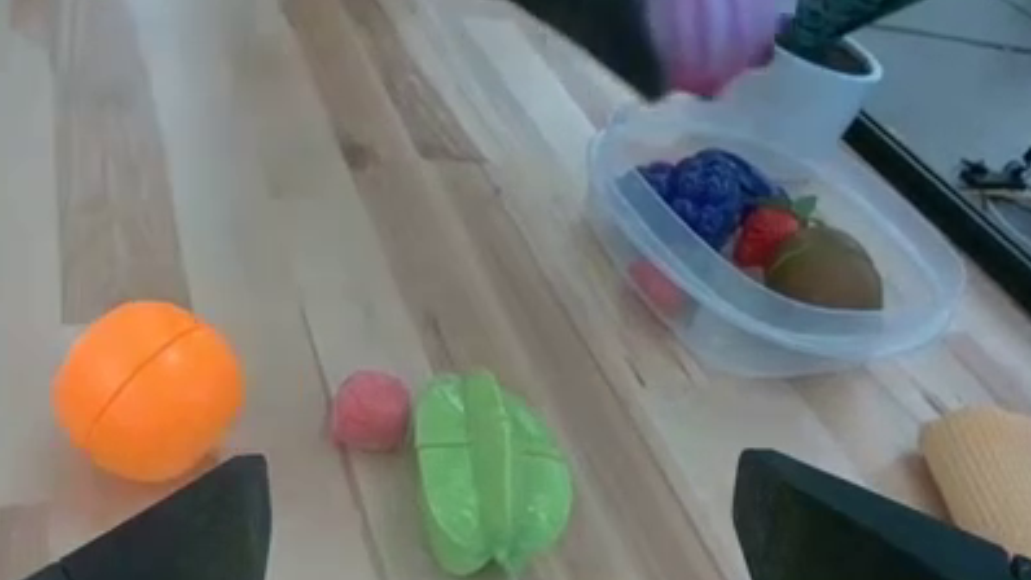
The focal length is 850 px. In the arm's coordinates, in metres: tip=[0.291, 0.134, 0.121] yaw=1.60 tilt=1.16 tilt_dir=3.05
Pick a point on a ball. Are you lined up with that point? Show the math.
Ball: at (148, 381)
Spot straight below the gripper: below the image
Error right in the image: about -0.060 m
Error up in the image: about 0.091 m
Image right, in the arm's axes = (cos(yaw), sin(yaw)) = (cos(1.60), sin(1.60)) = (-0.029, 1.000)
Image up, in the arm's axes = (-sin(yaw), cos(yaw)) = (-1.000, -0.029)
Move = error right * image right + error up * image up = -0.060 * (-0.029, 1.000) + 0.091 * (-1.000, -0.029) = (-0.089, -0.063) m
Target = tip + move = (0.291, 0.134) + (-0.089, -0.063) = (0.202, 0.071) m
Distance to move = sqrt((-0.089)^2 + (-0.063)^2) = 0.109 m
Lined up (within 0.02 m)? 0.109 >= 0.02, so no
